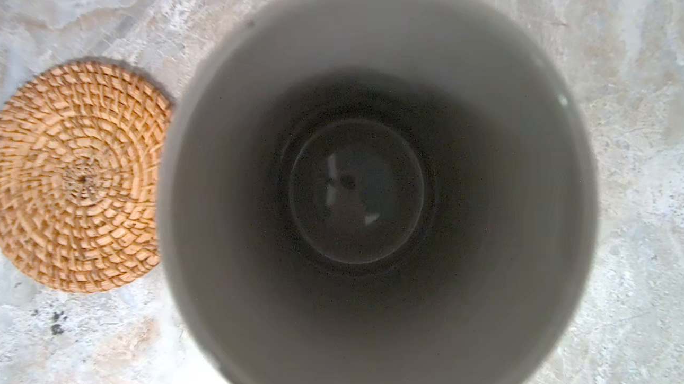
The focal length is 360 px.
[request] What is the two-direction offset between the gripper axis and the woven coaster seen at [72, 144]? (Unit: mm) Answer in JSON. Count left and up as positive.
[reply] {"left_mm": 137, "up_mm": 19}
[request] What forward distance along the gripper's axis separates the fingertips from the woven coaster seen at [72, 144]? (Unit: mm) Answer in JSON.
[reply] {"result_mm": 107}
